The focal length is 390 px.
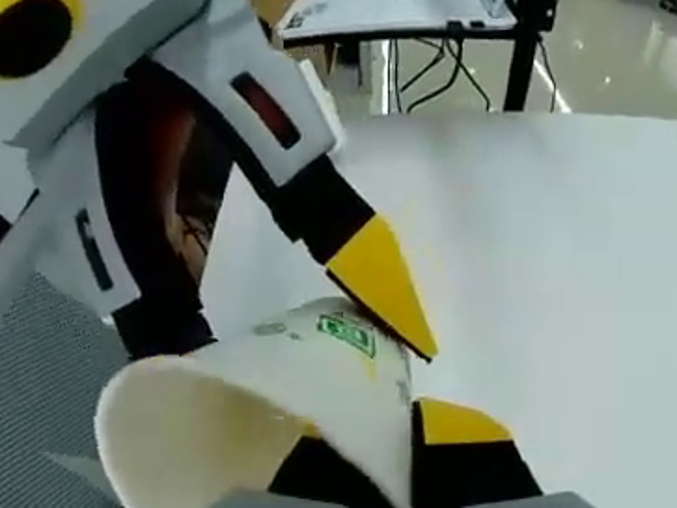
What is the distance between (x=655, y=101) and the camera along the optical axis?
161.7cm

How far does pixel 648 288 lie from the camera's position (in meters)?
0.30

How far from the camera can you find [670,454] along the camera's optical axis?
20.6 cm

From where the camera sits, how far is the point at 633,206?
0.36m

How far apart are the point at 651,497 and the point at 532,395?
14.7cm

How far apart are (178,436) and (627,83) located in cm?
266.1

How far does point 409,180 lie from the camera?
419mm

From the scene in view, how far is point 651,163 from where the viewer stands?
397 millimetres

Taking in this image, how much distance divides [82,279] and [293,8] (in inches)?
16.93

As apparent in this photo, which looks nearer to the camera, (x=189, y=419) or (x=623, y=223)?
(x=189, y=419)

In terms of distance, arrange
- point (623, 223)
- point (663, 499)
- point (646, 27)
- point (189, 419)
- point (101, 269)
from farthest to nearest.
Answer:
1. point (646, 27)
2. point (623, 223)
3. point (663, 499)
4. point (101, 269)
5. point (189, 419)

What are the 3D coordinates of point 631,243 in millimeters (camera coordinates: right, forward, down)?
(309, 332, -3)

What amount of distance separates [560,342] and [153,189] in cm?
31.5

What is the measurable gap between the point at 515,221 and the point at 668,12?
5045 millimetres

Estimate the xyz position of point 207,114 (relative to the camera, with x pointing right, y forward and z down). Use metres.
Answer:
(-0.039, 0.104, -0.039)

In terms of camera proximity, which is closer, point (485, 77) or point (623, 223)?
point (623, 223)

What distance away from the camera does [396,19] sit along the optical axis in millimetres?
354

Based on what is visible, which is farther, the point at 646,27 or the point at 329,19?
the point at 646,27

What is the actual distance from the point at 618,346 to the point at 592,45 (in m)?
2.79

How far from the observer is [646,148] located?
1.361 feet

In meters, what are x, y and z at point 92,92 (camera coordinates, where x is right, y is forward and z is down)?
(-0.078, 0.096, -0.045)

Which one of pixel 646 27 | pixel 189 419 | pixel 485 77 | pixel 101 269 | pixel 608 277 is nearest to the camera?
pixel 189 419

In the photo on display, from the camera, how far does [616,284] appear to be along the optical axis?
30.9 cm
